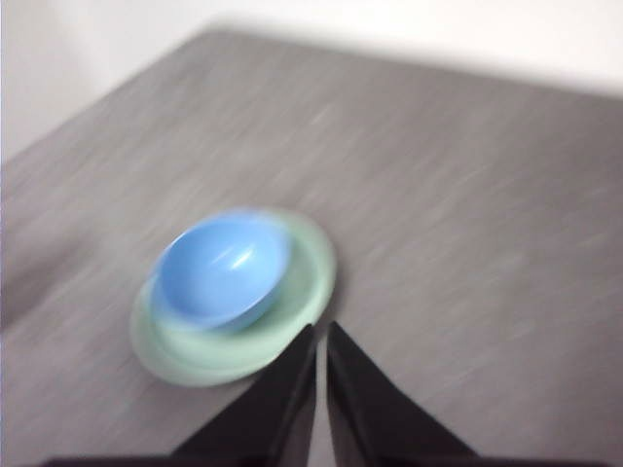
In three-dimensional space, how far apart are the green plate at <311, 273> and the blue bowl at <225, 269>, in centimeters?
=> 9.9 centimeters
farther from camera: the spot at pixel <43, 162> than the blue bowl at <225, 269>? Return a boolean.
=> true
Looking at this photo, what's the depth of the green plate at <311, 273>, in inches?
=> 18.7 inches
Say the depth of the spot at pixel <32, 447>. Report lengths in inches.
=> 15.7 inches
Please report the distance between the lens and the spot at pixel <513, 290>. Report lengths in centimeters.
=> 43.7 centimeters
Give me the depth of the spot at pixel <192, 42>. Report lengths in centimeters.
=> 94.1 centimeters
